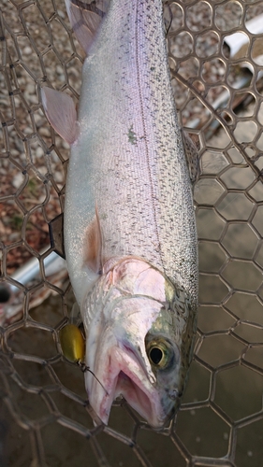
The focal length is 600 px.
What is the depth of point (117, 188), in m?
0.367
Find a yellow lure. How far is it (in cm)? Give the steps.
Location: (72, 343)
Endpoints: (66, 324), (77, 361)
Size in pixels = sqrt((77 - 66)**2 + (361 - 324)**2) = 39 px
True size ~ 2.3 cm
Depth = focal length * true size / size in pixels = 600 * 2.3 / 39 = 35.4 cm
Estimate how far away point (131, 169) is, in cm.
36.8
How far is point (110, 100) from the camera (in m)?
0.378
